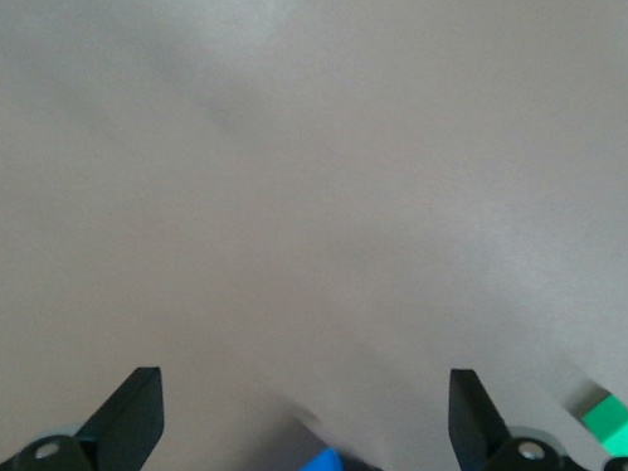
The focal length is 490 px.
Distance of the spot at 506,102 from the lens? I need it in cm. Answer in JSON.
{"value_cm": 37.0}

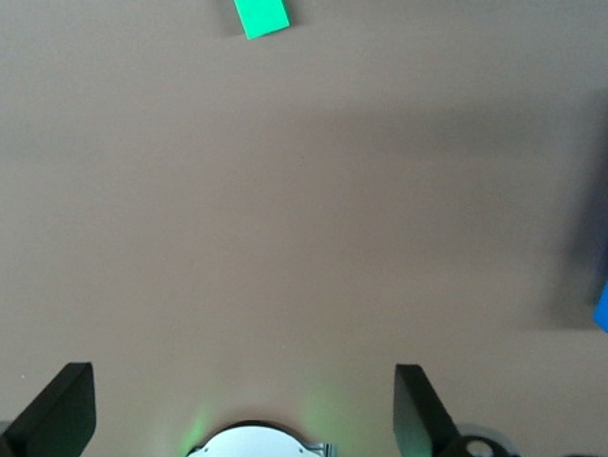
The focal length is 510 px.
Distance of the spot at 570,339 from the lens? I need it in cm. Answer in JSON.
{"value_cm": 60.2}

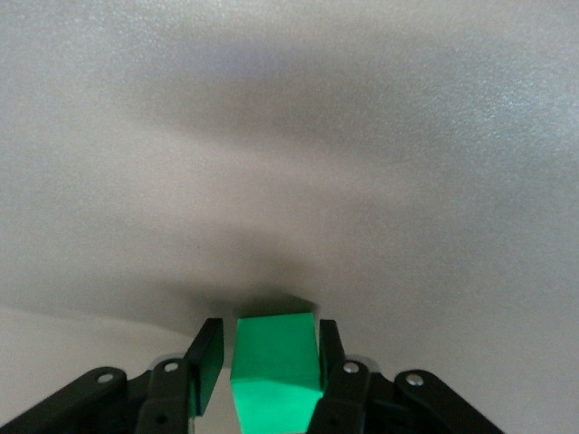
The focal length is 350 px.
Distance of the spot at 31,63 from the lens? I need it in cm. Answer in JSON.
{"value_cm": 11.3}

